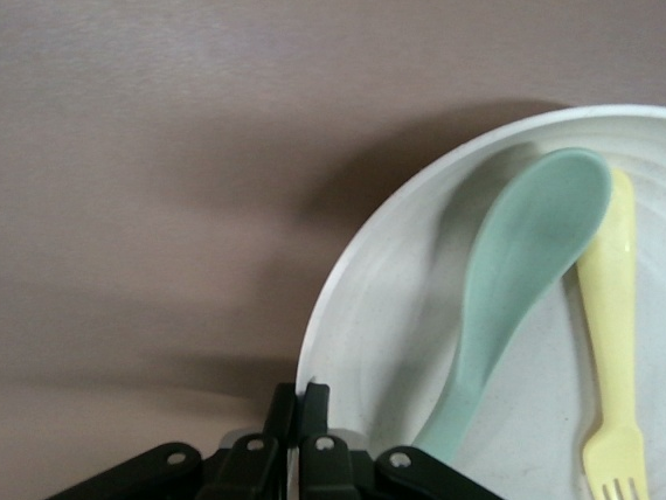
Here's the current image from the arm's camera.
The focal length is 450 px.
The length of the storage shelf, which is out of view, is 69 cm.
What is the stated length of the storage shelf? The stated length of the storage shelf is 69 cm.
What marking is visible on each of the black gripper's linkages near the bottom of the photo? The black linkages are marked with small, light grey round dots that resemble pins or screws.
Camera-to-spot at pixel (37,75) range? Approximately 13.7 centimetres
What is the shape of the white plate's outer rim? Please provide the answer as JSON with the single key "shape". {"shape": "round"}
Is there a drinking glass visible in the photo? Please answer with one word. No
